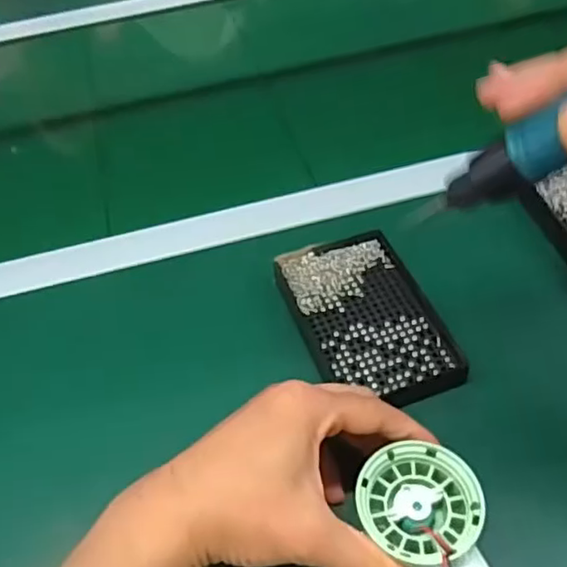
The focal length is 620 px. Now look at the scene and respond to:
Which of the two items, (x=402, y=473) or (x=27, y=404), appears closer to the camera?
(x=402, y=473)

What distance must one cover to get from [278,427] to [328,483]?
0.265ft

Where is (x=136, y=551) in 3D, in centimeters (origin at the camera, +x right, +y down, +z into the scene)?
(-6.4, 11.7, 26.9)

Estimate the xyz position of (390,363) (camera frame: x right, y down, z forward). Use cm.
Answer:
(7.2, 5.4, 41.8)

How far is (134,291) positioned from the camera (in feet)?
1.860

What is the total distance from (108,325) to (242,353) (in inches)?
5.16

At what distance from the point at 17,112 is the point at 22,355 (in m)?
0.900

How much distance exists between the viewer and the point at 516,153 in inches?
11.78

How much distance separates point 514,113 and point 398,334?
0.179 meters

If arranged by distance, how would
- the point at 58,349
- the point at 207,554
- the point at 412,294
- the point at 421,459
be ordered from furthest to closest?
the point at 58,349 > the point at 412,294 > the point at 421,459 > the point at 207,554

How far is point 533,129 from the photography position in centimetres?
29.3

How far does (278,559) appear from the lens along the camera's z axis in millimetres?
285

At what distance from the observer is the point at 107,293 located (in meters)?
0.552

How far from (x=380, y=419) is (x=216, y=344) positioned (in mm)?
290

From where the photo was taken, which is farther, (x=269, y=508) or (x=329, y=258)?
(x=329, y=258)

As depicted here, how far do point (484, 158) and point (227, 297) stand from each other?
0.332 meters

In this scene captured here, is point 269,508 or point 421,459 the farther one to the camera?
point 421,459

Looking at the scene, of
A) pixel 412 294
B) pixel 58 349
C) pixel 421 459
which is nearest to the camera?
pixel 421 459

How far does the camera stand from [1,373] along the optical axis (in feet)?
1.555

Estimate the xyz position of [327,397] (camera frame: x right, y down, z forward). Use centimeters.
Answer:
(2.3, 5.9, 31.8)

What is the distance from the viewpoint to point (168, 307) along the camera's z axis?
581 mm

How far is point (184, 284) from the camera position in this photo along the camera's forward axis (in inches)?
23.24

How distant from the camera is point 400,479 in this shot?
1.077ft
